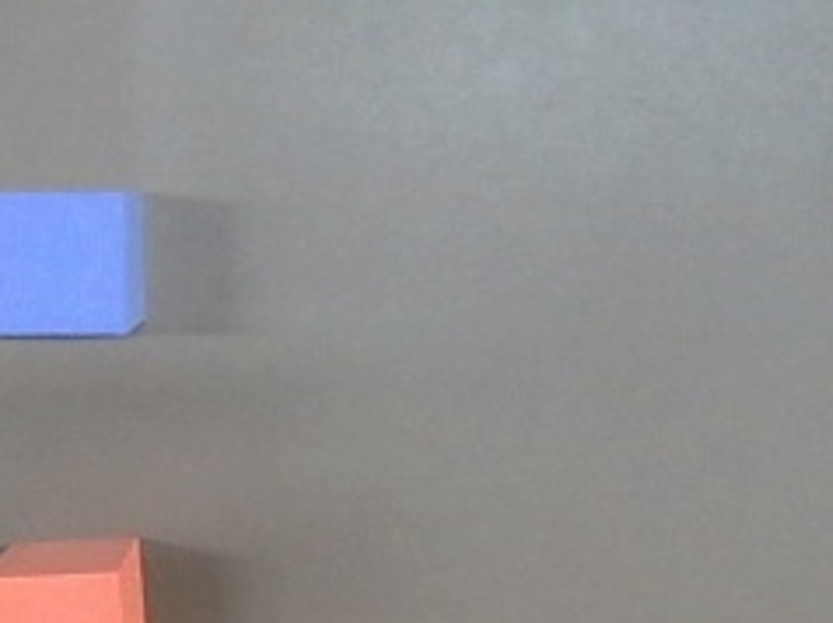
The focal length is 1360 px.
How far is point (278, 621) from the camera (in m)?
0.66
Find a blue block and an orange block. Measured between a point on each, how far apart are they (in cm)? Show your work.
Blue block: pixel (64, 250), depth ~ 56.8 cm
Orange block: pixel (64, 600), depth ~ 59.8 cm
Offset across the image ~ 15.1 cm
Depth offset = 59.8 - 56.8 = 3.0 cm
Straight-line distance = sqrt(offset across the image**2 + depth offset**2) = sqrt(15.1**2 + 3.0**2) = 15.4 cm
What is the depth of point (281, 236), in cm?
62.8
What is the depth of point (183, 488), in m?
0.65
